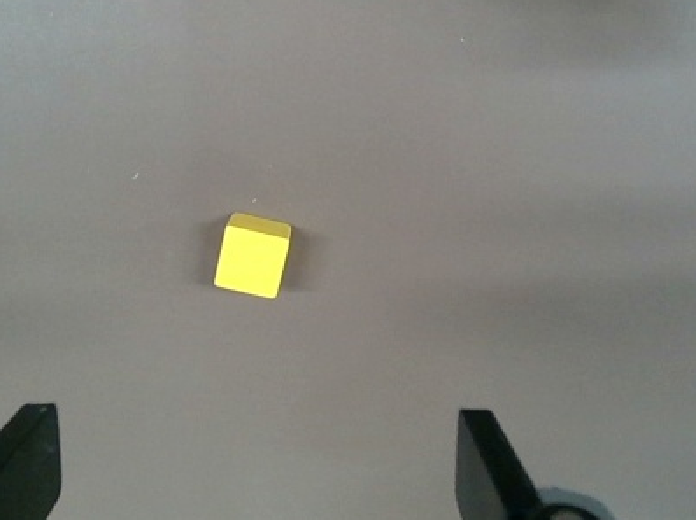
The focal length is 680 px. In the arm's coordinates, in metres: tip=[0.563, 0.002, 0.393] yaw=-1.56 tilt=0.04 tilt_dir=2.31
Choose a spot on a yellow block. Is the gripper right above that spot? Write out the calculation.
Yellow block: at (256, 242)
Going straight down, the gripper lands at: (304, 185)
Gap right in the picture ~ -0.035 m
Gap up in the picture ~ -0.037 m
Picture right, in the arm's axes = (cos(yaw), sin(yaw)) = (cos(-1.56), sin(-1.56)) = (0.011, -1.000)
Picture up, in the arm's axes = (-sin(yaw), cos(yaw)) = (1.000, 0.011)
Move = gap right * picture right + gap up * picture up = -0.035 * (0.011, -1.000) + (-0.037) * (1.000, 0.011) = (-0.037, 0.035) m
Goal = tip + move = (0.563, 0.002) + (-0.037, 0.035) = (0.526, 0.037) m
Distance to move = sqrt((-0.037)**2 + 0.035**2) = 0.051 m
Lined up (within 0.02 m)? 0.051 >= 0.02, so no
